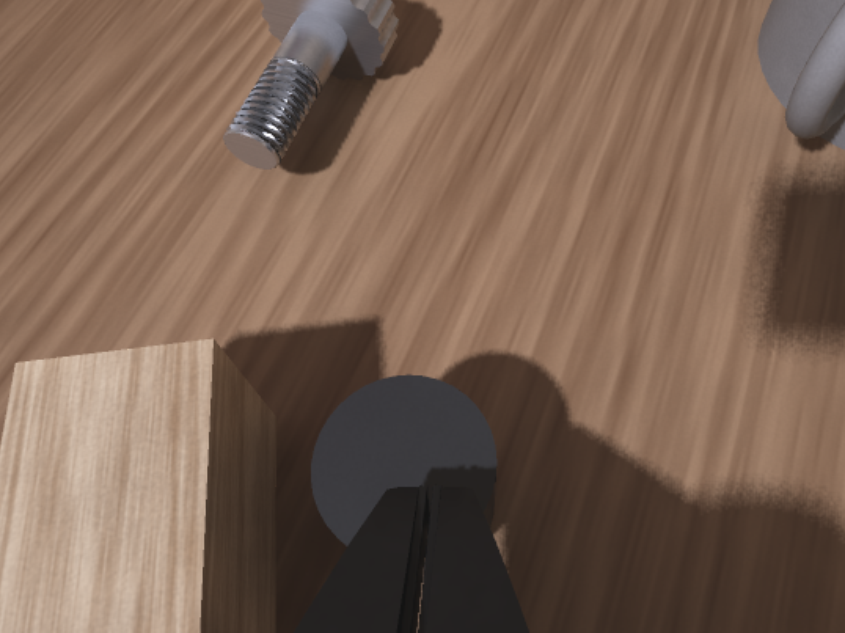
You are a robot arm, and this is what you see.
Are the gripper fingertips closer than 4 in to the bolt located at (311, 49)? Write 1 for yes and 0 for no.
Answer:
0
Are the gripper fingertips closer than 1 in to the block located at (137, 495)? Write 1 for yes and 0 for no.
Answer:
0
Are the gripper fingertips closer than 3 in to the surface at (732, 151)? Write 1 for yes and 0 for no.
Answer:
0
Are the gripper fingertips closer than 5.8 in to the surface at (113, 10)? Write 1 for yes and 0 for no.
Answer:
0
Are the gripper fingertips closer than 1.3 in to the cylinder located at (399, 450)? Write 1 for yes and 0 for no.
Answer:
1
